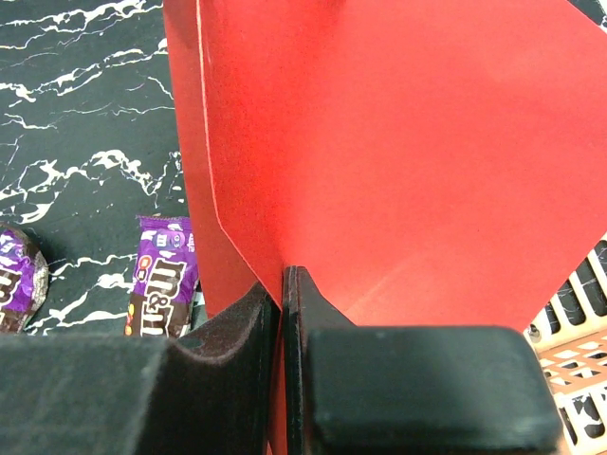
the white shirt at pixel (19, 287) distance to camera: white shirt not found
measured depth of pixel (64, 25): 34.8 cm
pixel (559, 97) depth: 21.9 cm
